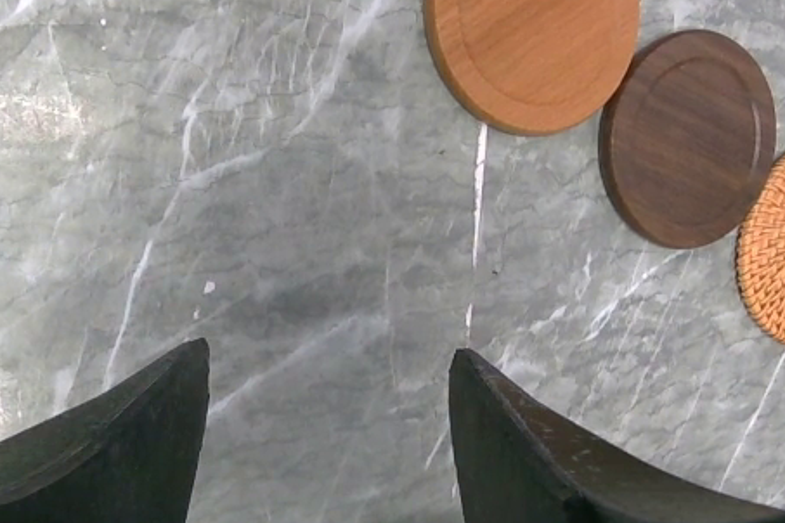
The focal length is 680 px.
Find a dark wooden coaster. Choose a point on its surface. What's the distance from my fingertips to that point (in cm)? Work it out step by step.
Where the fingertips would meet: at (327, 360), depth ≈ 14.9 cm
Dark wooden coaster: at (690, 120), depth ≈ 27.9 cm
Forward = object depth − fingertip depth = 27.9 − 14.9 = 13.0 cm
Right of the fingertips ≈ 14.5 cm
Down from the fingertips ≈ -8.4 cm
Distance = √(forward² + right² + down²) = √(13.0² + 14.5² + (-8.4)²) = 21.2 cm
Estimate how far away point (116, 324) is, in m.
0.224
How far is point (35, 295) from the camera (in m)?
0.214
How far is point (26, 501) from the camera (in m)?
0.069
